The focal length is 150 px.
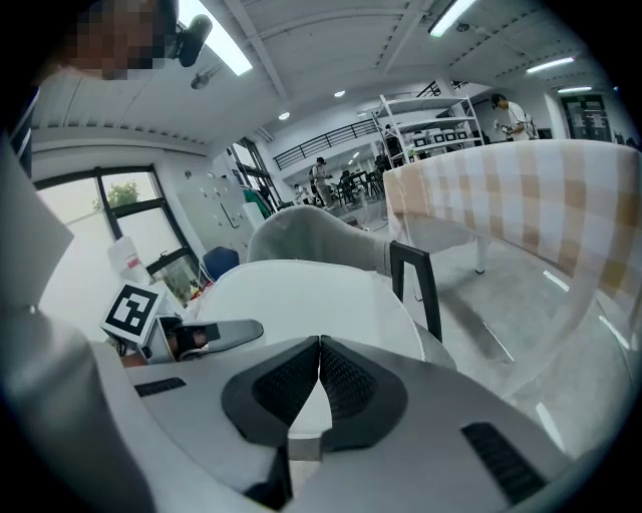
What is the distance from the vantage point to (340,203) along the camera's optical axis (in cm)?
398.8

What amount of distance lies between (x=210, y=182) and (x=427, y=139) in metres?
3.504

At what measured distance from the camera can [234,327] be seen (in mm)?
153

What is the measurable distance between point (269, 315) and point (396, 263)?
0.298m

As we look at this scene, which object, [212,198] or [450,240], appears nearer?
[450,240]

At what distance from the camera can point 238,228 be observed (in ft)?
7.130

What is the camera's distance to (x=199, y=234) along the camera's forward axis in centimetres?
176.1

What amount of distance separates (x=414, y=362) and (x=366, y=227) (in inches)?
100.00

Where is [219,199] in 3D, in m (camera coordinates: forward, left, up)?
(1.883, 1.478, 0.892)

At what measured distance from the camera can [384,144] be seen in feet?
7.303

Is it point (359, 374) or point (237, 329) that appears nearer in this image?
point (359, 374)

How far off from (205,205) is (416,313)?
2.490 metres

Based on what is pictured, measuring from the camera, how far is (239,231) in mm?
2174

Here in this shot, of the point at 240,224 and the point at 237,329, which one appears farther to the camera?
the point at 240,224

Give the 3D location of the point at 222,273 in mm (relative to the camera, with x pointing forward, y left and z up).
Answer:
(1516, 1096, -136)

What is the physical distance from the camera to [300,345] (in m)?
0.093

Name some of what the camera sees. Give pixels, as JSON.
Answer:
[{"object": "cushion", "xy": [300, 296]}]

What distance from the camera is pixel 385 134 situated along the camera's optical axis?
6.920ft
